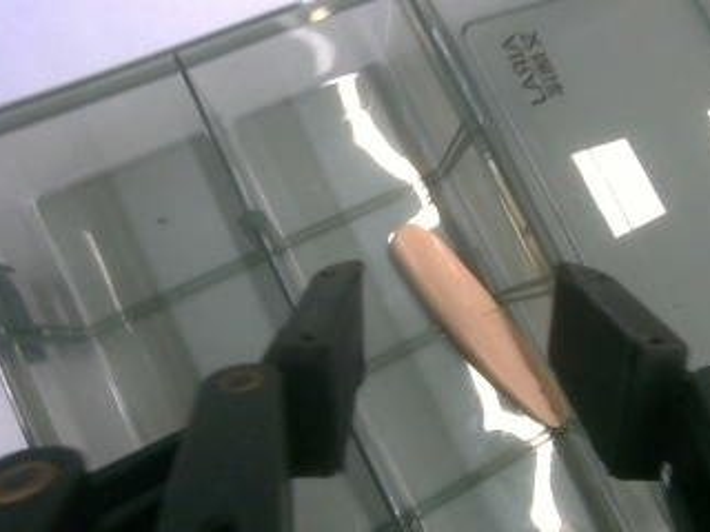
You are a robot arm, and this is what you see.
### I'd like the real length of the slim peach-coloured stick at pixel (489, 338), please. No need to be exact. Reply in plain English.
Approximately 3 inches.

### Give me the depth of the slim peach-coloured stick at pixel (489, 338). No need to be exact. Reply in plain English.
6 inches or so.

